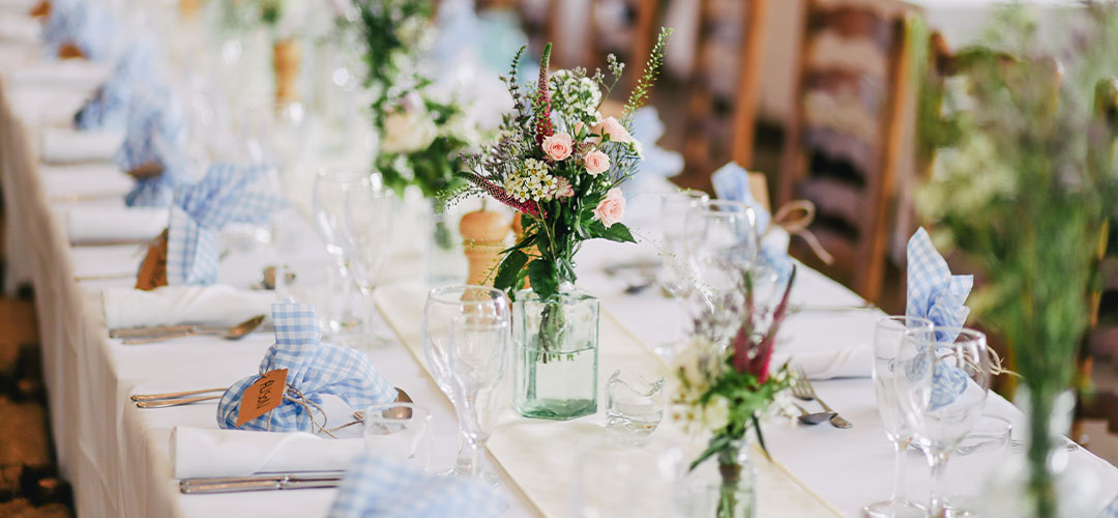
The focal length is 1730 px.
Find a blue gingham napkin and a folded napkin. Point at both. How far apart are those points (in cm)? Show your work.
Blue gingham napkin: pixel (306, 375), depth ≈ 163.8 cm
Folded napkin: pixel (256, 453), depth ≈ 153.9 cm
Difference in the image plane ≈ 7.0 cm
Depth difference = 163.8 − 153.9 = 9.9 cm
Total distance = √(difference in the image plane² + depth difference²) = √(7.0² + 9.9²) = 12.1 cm
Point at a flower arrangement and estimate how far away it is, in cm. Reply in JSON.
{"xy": [560, 169], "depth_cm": 167.3}
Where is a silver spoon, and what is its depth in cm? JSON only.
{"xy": [203, 332], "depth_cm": 192.4}
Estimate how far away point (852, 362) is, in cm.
183.9
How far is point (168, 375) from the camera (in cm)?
179.5
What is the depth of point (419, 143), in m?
2.226
